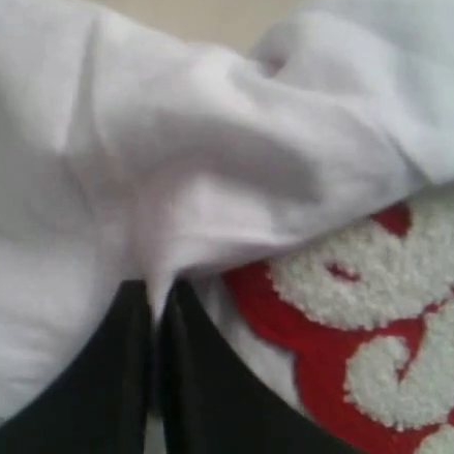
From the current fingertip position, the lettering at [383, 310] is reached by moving 52 millimetres to the right, 2 millimetres up and 0 millimetres forward.
